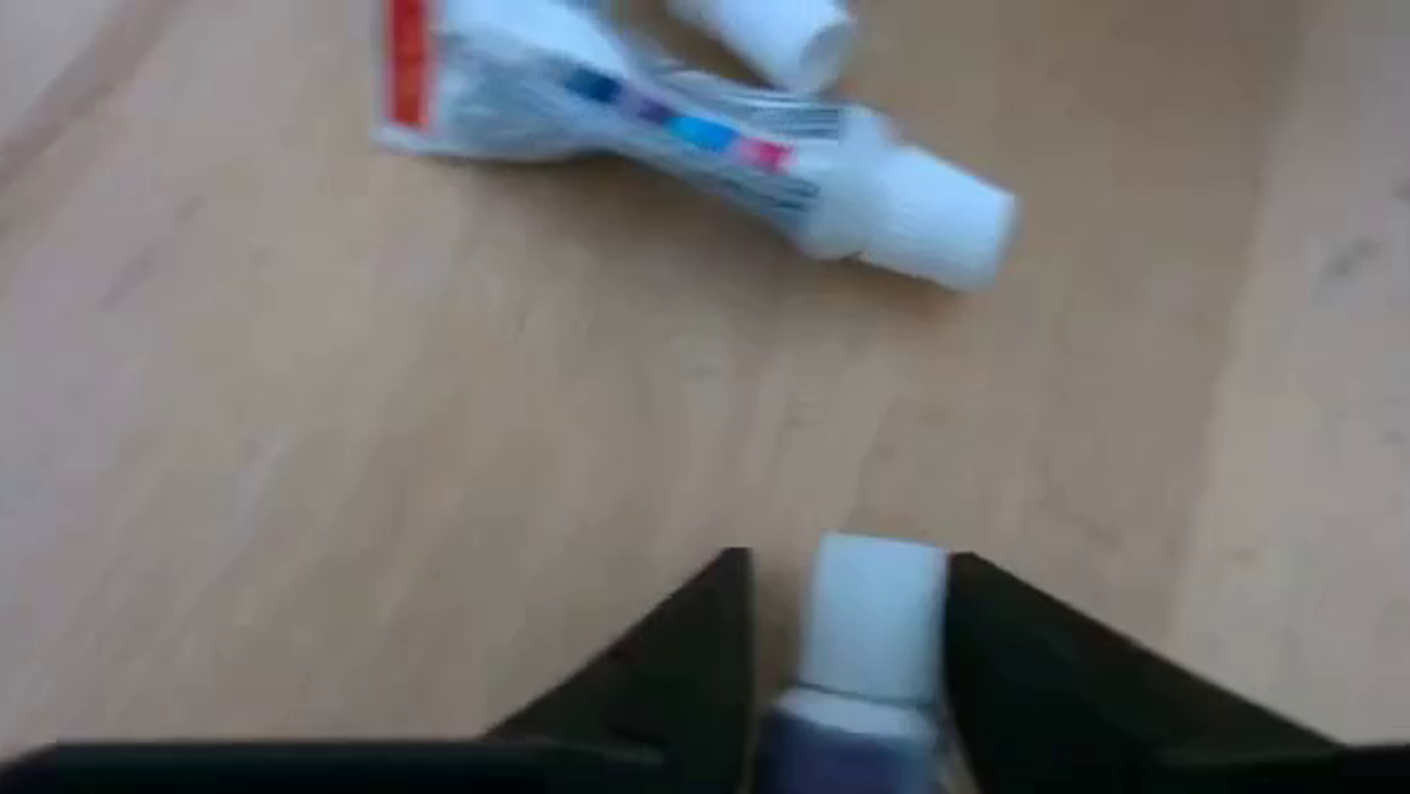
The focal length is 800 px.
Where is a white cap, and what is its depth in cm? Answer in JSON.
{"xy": [876, 594], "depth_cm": 9.0}
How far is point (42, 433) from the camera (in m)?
0.102
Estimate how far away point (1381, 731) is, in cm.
10.4
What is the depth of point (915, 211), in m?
0.097
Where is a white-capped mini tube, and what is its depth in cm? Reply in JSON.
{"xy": [524, 84], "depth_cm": 9.8}
